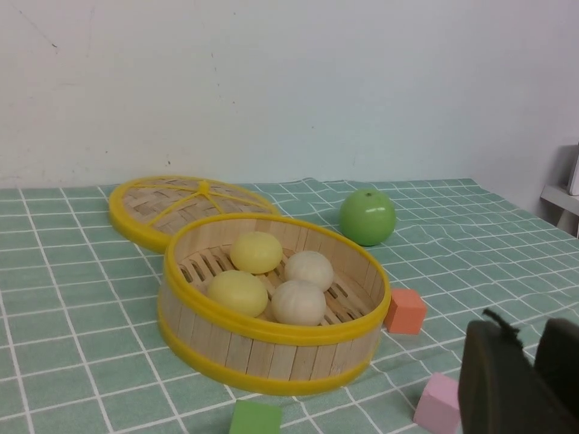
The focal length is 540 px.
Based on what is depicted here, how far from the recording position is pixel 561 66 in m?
1.127

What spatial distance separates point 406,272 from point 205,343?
34.8 centimetres

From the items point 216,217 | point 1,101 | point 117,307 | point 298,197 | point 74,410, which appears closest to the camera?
point 74,410

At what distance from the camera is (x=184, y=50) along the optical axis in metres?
0.745

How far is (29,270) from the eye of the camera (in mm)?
541

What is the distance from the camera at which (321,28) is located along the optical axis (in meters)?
0.829

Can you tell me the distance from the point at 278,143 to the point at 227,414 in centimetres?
53.8

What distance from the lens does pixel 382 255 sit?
2.443 ft

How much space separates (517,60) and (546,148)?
10.52 inches

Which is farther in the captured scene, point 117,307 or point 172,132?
point 172,132

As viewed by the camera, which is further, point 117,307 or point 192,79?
point 192,79

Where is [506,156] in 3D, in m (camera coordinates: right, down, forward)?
(0.473, -0.133, 1.177)

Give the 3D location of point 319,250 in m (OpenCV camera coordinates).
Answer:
(0.034, 0.038, 0.618)

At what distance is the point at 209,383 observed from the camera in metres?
0.448

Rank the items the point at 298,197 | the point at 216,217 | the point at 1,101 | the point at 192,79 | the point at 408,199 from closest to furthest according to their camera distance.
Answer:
the point at 216,217 → the point at 1,101 → the point at 192,79 → the point at 298,197 → the point at 408,199

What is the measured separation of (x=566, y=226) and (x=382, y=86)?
0.631 meters

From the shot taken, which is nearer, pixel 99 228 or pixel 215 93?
pixel 99 228

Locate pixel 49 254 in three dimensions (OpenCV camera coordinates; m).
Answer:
(-0.249, 0.039, 0.579)

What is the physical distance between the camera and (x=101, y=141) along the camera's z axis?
0.744 m

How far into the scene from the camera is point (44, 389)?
0.406 meters

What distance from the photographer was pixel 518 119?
1141mm

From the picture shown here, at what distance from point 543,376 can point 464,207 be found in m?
0.956

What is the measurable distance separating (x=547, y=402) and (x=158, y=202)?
25.11 inches
